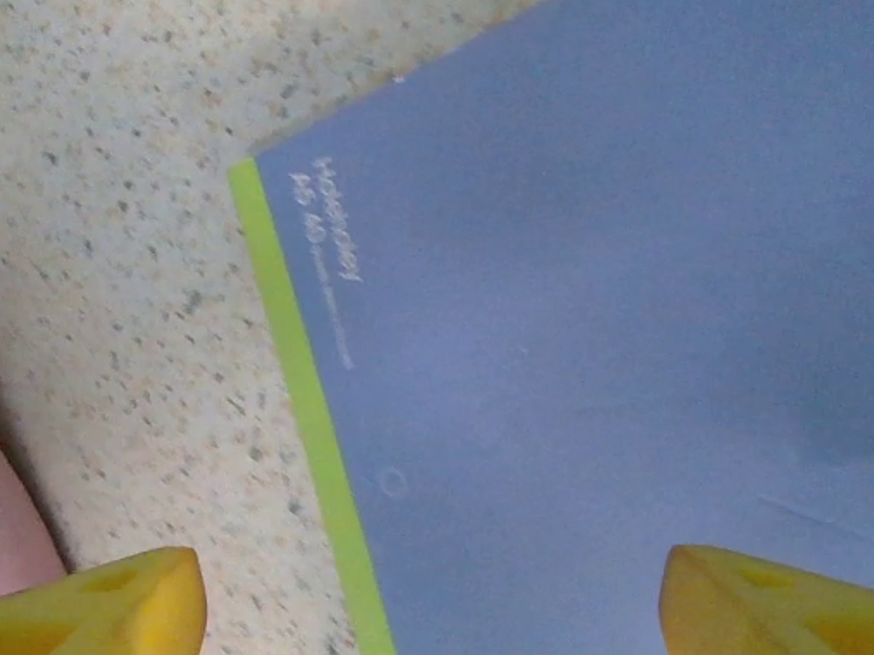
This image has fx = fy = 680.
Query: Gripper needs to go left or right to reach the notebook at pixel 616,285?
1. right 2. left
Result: 1
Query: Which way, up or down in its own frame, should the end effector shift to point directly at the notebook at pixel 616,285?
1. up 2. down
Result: 1
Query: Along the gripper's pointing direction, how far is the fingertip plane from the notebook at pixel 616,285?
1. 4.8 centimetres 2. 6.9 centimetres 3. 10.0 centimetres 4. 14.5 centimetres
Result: 1
